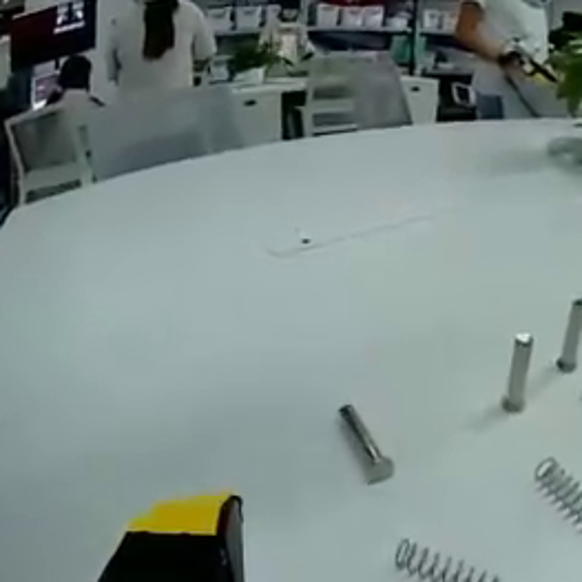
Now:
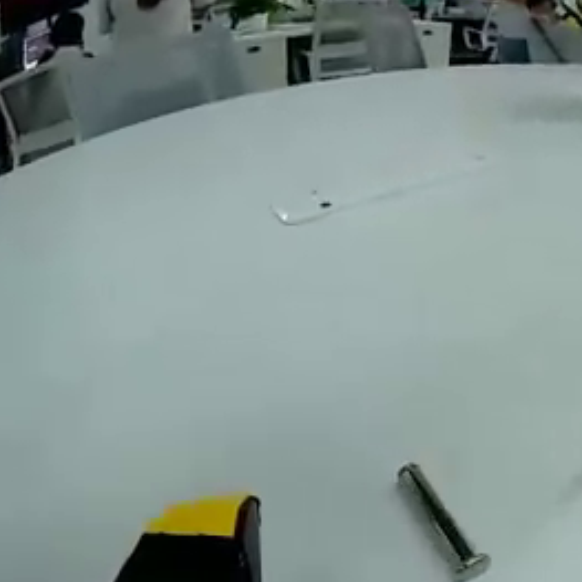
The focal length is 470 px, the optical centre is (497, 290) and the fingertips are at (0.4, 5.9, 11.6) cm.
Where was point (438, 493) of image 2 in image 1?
[366, 427]
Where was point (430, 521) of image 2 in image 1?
[357, 443]
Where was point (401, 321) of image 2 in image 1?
[358, 323]
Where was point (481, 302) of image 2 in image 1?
[423, 310]
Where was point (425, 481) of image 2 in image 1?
[357, 417]
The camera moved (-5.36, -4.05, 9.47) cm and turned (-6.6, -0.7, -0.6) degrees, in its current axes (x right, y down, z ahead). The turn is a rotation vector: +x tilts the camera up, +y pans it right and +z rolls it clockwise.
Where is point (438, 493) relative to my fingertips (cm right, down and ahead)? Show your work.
Match in image 1: (366, 427)
Lens distortion: large, but it has little effect on this depth
With the camera's turn undone = (366, 427) rotated by (6.6, 0.7, 0.6) degrees = (374, 368)
Disparity in y = 368 − 493 = -125 px
Pixels from centre = 368 − 290 = 78 px
Depth = (focal length × move down − pixels from centre × move ahead) ÷ disparity = (470 × (-4.05) − 78 × 9.47) ÷ (-125) = (-1903.5 − 738.66) ÷ (-125) = -2642.16 ÷ (-125) = 21.1 cm
Right of the camera ≈ -2.9 cm
Down from the camera ≈ 9.8 cm
From the fingertips = (right, down, depth) − fingertips = (-2.9, 9.8, 21.1) − (0.4, 5.9, 11.6) = (-3.3, 3.9, 9.5) cm
If I closed now, would that point be between the fingertips? no
